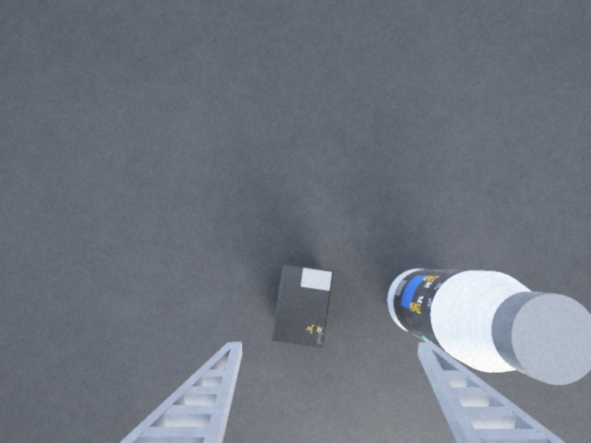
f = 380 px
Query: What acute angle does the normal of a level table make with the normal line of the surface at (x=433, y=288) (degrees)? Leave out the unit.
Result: 90
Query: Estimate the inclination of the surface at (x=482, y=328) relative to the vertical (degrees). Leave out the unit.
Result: 19
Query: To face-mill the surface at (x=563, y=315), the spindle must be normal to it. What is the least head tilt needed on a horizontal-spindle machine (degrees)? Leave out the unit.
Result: 90
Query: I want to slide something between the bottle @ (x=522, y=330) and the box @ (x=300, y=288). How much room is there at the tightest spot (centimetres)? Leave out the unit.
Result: 4.7
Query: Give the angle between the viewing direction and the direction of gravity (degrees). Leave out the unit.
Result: 7
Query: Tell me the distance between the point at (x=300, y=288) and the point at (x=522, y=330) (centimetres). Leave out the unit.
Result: 9.9
